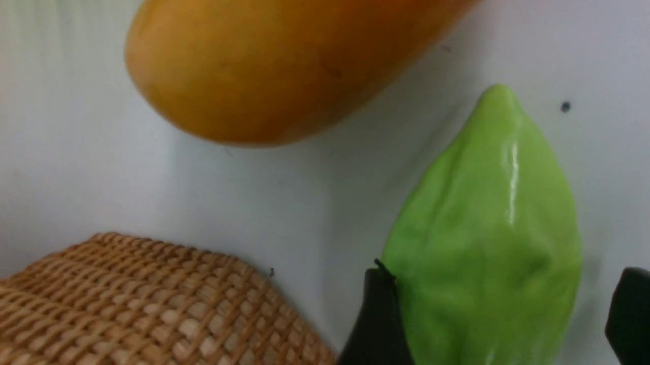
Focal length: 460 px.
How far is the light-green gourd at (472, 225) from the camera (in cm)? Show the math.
Real size ≈ 4.4 cm
Endpoints: (394, 225), (576, 225)
Size in pixels = 576 - 394 = 182 px
Distance = focal length * real size / size in pixels = 460 * 4.4 / 182 = 11.1 cm
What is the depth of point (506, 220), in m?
0.107
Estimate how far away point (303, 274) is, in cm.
16.9
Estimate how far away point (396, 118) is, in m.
0.141
